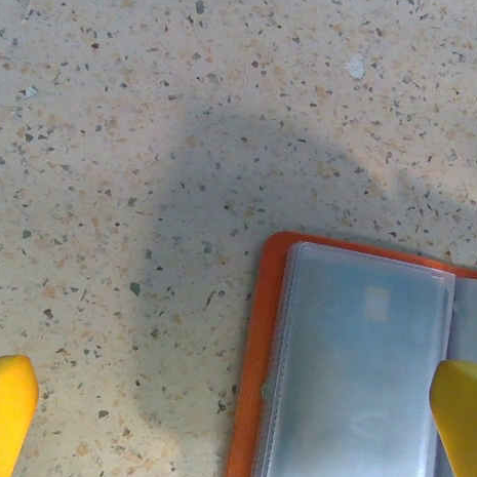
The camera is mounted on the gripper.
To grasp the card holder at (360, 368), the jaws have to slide right.
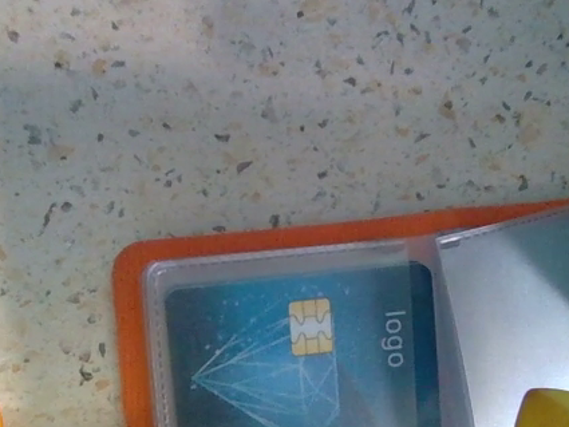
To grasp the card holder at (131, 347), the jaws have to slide left.
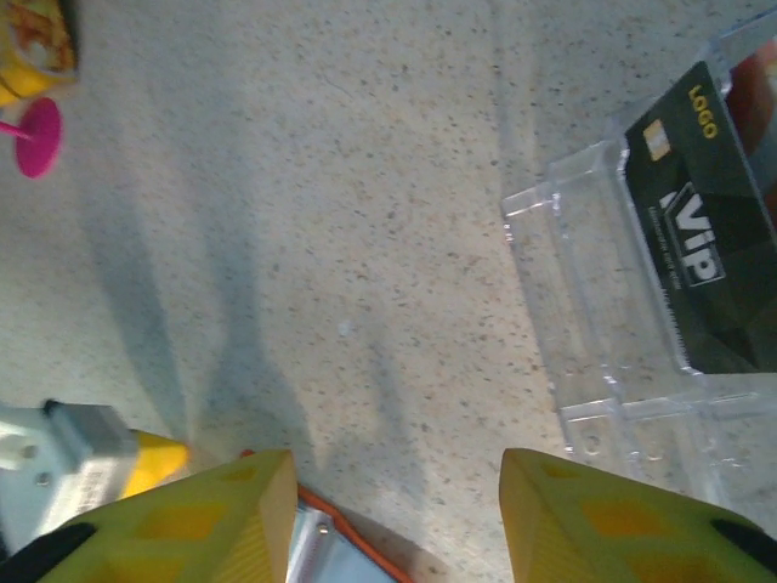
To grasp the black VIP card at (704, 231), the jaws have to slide right.
